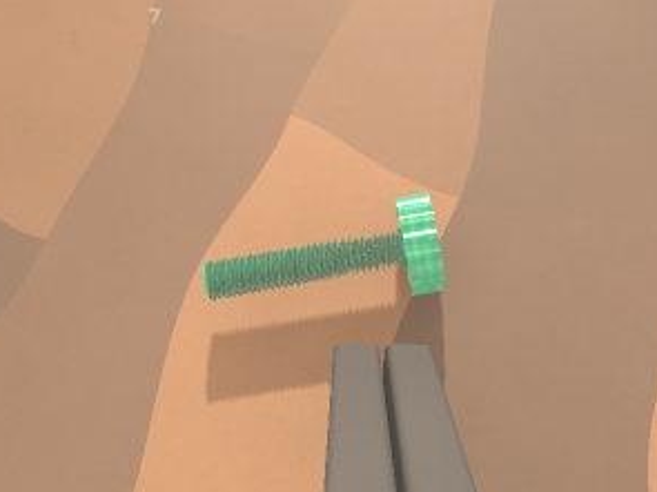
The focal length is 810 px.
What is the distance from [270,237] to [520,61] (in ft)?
0.17

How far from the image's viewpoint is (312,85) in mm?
138

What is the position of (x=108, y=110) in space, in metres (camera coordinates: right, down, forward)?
(-0.039, -0.024, 0.141)

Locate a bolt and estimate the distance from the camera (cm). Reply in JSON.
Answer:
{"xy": [335, 261], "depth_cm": 11.7}

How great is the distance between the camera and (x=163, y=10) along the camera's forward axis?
0.15m

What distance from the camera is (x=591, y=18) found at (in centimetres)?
13.5

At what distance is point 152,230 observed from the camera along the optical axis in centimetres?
13.2

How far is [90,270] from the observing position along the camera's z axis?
0.431 ft

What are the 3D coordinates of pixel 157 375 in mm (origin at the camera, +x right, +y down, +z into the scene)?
(-26, 20, 124)

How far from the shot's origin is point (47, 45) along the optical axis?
0.484 feet

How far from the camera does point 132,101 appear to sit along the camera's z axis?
141 millimetres

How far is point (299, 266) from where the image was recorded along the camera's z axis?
4.62 inches
